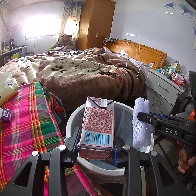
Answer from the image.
Which would the camera see as farther away: the round white trash bin at (x=72, y=119) or the pink drink carton at (x=97, y=120)?
the round white trash bin
Tell me how far it is between the spot at (x=72, y=67) and the pink drink carton at (x=97, y=120). Measure in m.
0.744 m
What's the depth of the spot at (x=107, y=129) in this frame, in m?
0.092 m
depth from camera for the plaid cloth at (x=28, y=113)
Measure in m.
0.215 m
What's the camera depth reading for the white nightstand at (x=160, y=90), in m?
0.693 m
Which is at a greater distance from the camera, the spot at (x=134, y=39) or the spot at (x=34, y=67)?
the spot at (x=134, y=39)
